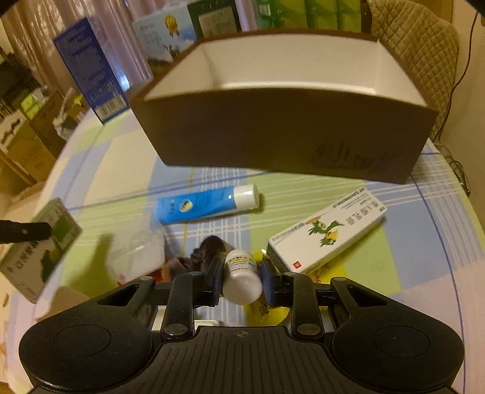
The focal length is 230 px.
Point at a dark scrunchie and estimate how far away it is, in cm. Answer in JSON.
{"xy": [206, 252], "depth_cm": 19.8}
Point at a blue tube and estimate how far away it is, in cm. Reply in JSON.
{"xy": [206, 205], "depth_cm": 25.9}
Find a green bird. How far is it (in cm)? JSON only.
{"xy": [326, 231], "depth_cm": 18.5}
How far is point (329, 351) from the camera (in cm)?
4.8
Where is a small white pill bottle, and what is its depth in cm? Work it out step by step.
Location: (242, 273)
Edges: (224, 276), (260, 278)
Size in pixels = √((260 − 224)² + (278 − 276)²) = 36 px
Real size ≈ 1.9 cm
Distance = focal length × real size ÷ size in pixels = 230 × 1.9 ÷ 36 = 12.1 cm
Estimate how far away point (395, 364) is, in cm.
3.6
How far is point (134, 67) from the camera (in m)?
1.193
